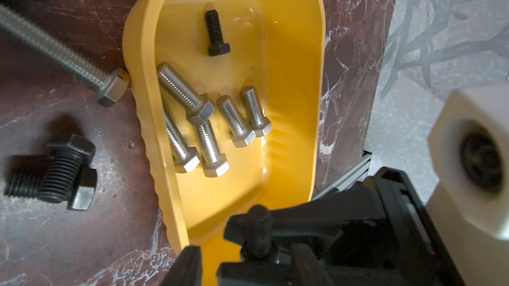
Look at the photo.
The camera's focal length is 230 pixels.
What move do the gripper fingers need, in their own frame, to reach the silver threaded shaft near (7, 18)? Use mm. Leave out the unit. Count right and up and forward as positive.
=> -112, 81, 56
how should the end effector move to reach the black bolt near (218, 47), relative to itself
Use mm. Leave out the unit. Positive means right and up and forward.
=> -22, 57, 132
How deep is the silver bolt near (262, 124) relative to the fingertips, in the gripper's pointing direction? Use mm. Leave out the unit.
=> 159
Which way, and how far, should the hand shift sideways to be centered on the silver bolt near (262, 124)? Use mm. Leave out the unit. Positive means right.
=> 17
